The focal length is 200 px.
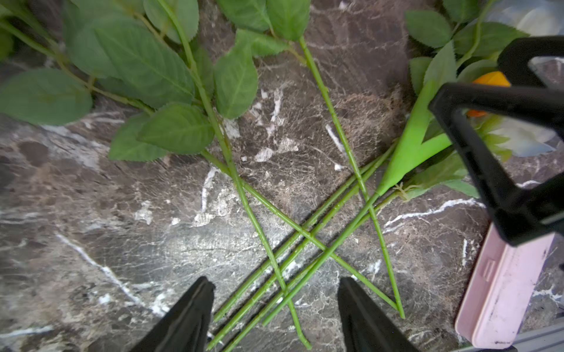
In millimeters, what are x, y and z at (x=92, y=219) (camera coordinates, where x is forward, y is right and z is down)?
(156, -144, 32)

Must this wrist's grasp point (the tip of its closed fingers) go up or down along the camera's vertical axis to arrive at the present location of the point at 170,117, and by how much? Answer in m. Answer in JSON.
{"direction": "up", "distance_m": 0.085}

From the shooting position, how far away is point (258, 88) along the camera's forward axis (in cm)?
17.5

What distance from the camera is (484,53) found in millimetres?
192

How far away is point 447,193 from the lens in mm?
254

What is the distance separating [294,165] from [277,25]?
0.366 ft

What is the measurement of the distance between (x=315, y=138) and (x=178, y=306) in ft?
0.542

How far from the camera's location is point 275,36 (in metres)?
0.171

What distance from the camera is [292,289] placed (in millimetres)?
207

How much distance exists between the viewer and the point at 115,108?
15.1 centimetres

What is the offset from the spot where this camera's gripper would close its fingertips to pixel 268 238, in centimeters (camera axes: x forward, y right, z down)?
(10.3, -0.8, 0.9)

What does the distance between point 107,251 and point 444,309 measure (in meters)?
0.418

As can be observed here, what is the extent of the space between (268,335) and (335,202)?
0.153m

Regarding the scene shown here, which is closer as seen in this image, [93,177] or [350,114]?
[93,177]

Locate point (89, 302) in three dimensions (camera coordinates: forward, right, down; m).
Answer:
(0.163, -0.154, 0.099)

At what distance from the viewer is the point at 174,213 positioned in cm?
17.1

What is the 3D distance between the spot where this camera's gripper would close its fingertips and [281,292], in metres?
0.129

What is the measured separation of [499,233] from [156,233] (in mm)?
226

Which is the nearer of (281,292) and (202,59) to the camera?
(202,59)

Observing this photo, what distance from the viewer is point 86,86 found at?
137 millimetres

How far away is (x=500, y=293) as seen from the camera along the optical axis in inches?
10.32

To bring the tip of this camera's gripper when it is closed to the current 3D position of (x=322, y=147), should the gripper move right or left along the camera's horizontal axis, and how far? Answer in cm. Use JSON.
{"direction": "right", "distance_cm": 4.7}

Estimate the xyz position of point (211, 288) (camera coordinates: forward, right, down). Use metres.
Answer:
(0.084, -0.027, 0.045)

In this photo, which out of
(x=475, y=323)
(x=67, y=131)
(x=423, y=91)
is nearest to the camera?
(x=67, y=131)

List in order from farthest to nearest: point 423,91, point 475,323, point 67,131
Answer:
point 475,323, point 423,91, point 67,131

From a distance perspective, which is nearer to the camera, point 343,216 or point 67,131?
point 67,131

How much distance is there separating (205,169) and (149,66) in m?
0.079
